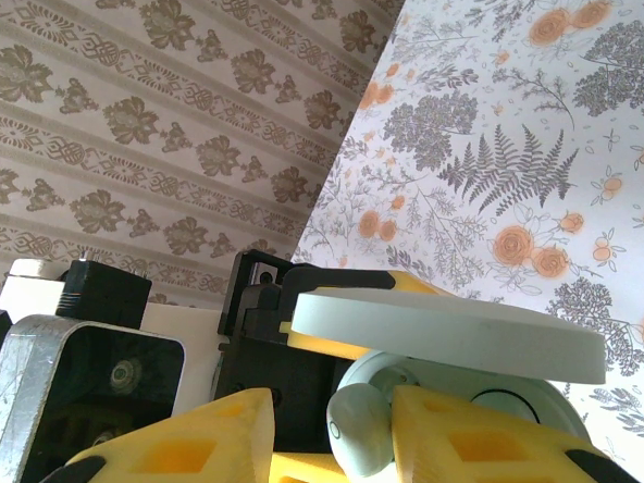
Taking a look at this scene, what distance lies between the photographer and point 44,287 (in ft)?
0.40

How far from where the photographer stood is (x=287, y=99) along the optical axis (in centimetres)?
70.2

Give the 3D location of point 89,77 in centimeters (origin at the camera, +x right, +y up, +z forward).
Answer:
(-30.6, 21.6, 56.1)

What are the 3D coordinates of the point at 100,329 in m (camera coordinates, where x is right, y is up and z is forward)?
(-0.055, -0.022, 0.105)

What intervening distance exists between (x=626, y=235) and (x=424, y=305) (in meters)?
0.35

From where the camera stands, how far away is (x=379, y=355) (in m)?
0.10

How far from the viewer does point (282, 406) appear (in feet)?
0.50

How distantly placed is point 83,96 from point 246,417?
0.62 m

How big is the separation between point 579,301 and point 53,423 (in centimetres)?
38.0

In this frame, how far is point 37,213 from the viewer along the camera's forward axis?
0.59 m

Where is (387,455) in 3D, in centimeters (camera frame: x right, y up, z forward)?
(1.4, -4.6, 9.1)

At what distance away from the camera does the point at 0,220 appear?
56.9cm

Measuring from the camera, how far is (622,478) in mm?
55

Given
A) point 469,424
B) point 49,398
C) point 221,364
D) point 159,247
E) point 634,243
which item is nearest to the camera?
point 469,424

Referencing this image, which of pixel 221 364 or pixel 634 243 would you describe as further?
pixel 634 243

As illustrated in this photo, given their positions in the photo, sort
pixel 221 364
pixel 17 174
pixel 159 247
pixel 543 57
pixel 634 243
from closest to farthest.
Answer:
pixel 221 364, pixel 634 243, pixel 543 57, pixel 17 174, pixel 159 247

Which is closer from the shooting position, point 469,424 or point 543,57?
point 469,424

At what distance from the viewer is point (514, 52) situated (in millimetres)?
472

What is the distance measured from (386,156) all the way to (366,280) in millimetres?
498

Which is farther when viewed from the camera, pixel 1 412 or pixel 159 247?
pixel 159 247

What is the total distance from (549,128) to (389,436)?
0.42 metres

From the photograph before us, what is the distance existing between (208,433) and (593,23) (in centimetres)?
50.4

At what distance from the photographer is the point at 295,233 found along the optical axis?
800 millimetres
